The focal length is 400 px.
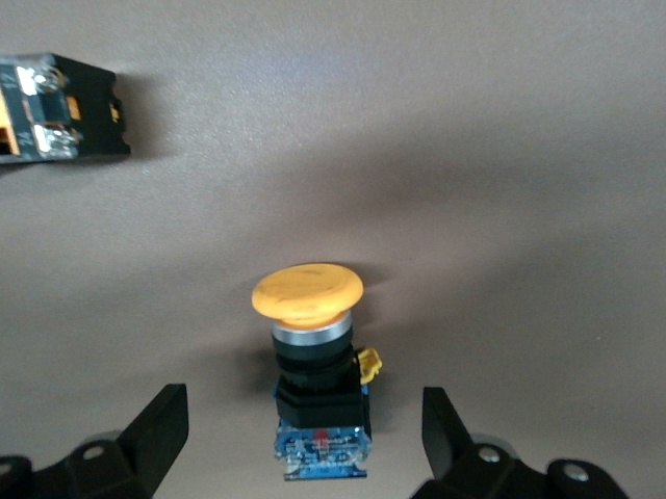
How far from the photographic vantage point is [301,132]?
0.15 m

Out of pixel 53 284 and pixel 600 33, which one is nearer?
pixel 600 33

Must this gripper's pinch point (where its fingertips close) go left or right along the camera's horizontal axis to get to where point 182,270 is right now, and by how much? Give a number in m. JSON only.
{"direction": "left", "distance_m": 0.051}

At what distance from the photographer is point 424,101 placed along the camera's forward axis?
0.471 feet

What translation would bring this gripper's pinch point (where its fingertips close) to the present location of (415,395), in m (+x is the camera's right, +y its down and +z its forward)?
(0.045, 0.003, 0.009)

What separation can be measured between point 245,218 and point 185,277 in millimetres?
35

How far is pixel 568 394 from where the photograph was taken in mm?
170

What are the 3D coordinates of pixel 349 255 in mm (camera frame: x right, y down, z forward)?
(5, 2, 159)

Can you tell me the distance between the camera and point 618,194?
148 millimetres

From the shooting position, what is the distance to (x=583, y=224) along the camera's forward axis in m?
0.15

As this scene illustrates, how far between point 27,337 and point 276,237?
0.392 ft

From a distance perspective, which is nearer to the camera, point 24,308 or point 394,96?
point 394,96

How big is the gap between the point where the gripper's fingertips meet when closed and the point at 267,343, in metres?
0.03

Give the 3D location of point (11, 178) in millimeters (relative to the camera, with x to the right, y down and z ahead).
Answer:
(-127, -29, 156)

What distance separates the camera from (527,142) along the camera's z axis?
0.14 meters

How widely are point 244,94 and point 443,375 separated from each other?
13.8cm

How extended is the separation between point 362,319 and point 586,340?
3.62 inches

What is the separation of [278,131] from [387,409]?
0.408 feet

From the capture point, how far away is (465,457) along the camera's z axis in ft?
0.34

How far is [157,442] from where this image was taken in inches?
4.90

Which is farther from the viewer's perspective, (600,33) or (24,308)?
(24,308)

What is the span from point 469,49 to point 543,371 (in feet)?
0.43

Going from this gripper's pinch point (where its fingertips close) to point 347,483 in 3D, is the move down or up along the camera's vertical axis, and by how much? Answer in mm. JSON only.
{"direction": "down", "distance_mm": 49}

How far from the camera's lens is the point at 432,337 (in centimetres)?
16.6

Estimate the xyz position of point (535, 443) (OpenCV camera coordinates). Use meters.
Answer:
(0.088, 0.085, 0.176)
